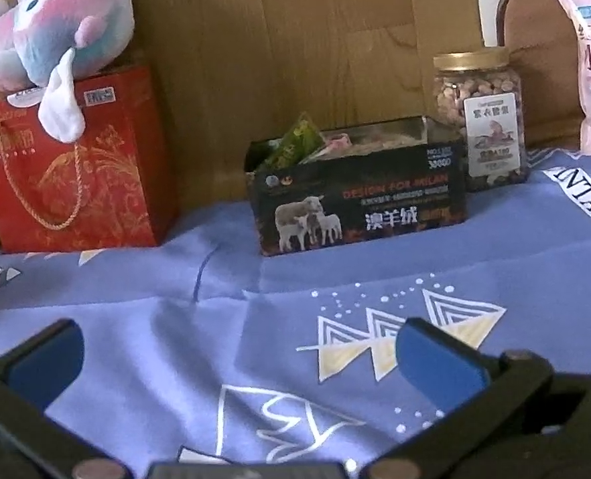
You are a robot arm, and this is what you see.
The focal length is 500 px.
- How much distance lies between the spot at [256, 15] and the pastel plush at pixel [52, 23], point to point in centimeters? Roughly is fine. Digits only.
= 24
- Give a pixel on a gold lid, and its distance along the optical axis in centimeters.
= [473, 61], 49 centimeters
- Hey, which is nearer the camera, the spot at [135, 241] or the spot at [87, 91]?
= spot at [87, 91]
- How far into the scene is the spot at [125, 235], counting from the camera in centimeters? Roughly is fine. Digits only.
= 52
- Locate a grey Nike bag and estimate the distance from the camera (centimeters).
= no grey Nike bag in this image
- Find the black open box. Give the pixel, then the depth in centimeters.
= [358, 193], 45 centimeters
